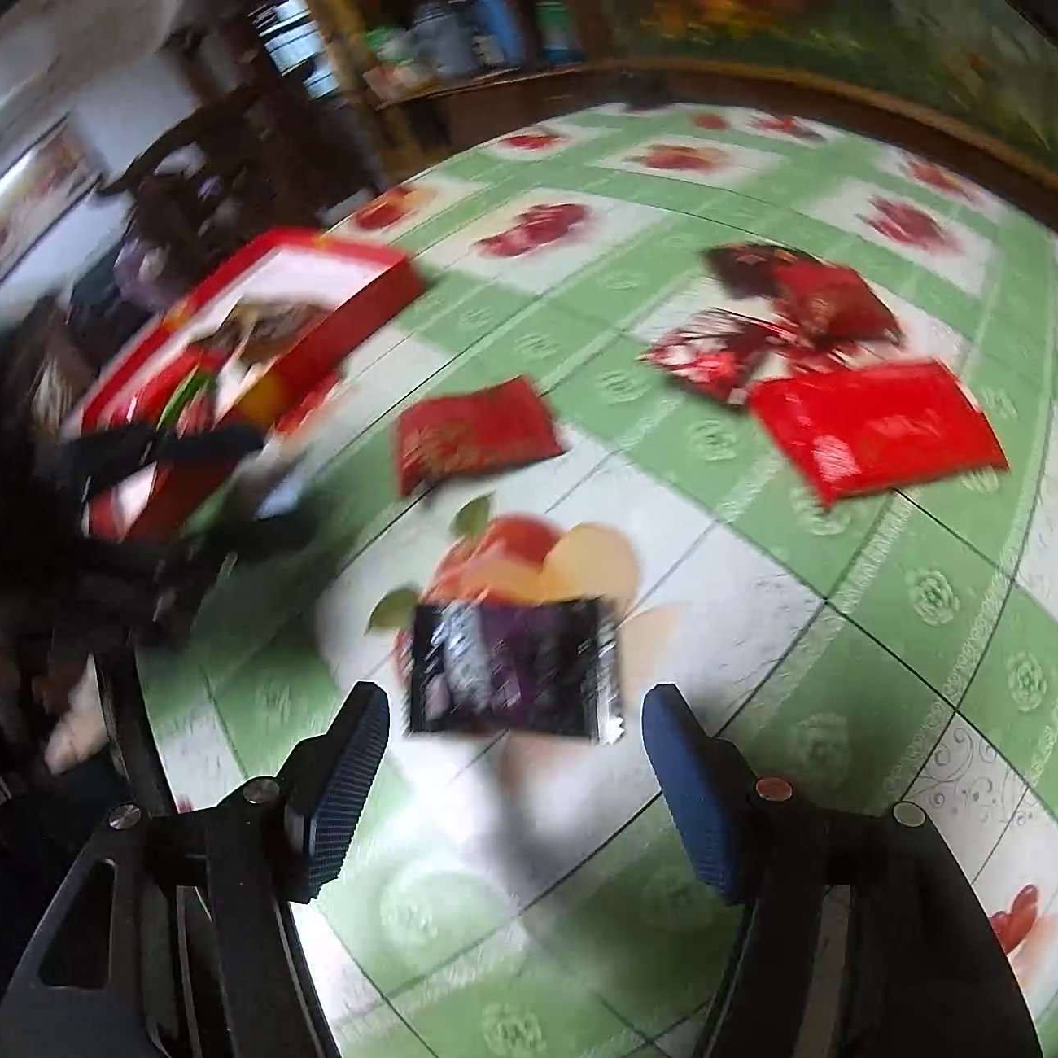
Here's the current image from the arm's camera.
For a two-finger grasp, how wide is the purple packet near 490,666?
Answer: Approximately 1.5 inches
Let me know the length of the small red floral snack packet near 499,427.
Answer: Approximately 2.5 inches
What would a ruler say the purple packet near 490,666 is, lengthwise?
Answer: Approximately 2.6 inches
